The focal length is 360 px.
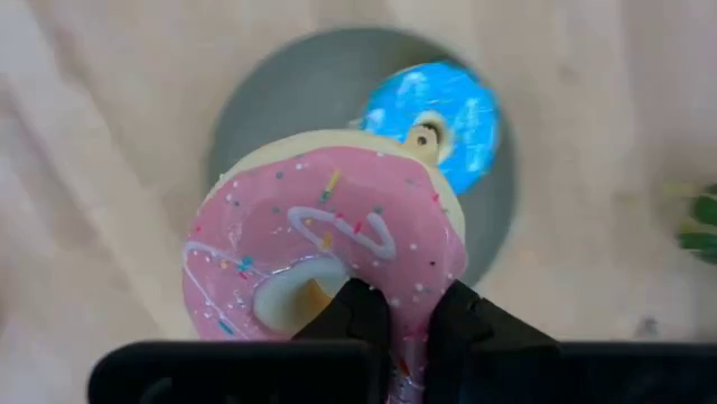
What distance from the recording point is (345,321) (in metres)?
0.065

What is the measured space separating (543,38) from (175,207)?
271 mm

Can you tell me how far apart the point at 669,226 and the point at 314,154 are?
1.067 ft

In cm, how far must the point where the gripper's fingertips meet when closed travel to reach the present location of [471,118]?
14.1

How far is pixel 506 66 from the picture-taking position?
24.0 centimetres

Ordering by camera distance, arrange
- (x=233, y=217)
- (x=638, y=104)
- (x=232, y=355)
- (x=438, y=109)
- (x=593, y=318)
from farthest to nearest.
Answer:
1. (x=593, y=318)
2. (x=638, y=104)
3. (x=438, y=109)
4. (x=233, y=217)
5. (x=232, y=355)

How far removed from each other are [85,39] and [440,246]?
25.0cm

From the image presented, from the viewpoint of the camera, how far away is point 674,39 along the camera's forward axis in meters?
0.245

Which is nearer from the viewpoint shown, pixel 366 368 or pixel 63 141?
pixel 366 368

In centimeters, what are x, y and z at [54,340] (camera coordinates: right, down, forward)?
(-22.3, 10.0, 26.1)

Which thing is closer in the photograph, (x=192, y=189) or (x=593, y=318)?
(x=192, y=189)

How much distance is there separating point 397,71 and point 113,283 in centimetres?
24.4

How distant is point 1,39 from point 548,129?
34.7 cm

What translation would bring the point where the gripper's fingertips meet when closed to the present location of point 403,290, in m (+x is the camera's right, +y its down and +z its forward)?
(-0.001, 0.000, -0.031)

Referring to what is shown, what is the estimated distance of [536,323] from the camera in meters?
0.295

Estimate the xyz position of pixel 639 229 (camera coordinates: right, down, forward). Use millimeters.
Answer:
(218, 20, 281)

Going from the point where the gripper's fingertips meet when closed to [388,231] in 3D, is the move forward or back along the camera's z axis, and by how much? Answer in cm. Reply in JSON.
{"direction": "back", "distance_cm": 3.1}

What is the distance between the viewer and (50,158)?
9.02 inches

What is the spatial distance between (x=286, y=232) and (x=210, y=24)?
0.192 m

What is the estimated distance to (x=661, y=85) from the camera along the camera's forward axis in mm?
253

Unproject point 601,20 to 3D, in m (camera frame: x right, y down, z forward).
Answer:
(0.160, -0.121, 0.238)

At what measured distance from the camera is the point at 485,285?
0.923 ft

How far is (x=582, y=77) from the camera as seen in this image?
0.246m

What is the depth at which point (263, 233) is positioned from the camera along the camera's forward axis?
0.084 metres

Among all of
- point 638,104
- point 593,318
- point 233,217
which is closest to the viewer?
point 233,217

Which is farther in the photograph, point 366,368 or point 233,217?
point 233,217

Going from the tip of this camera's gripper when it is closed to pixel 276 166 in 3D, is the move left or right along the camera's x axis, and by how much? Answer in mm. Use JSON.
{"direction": "left", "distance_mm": 29}
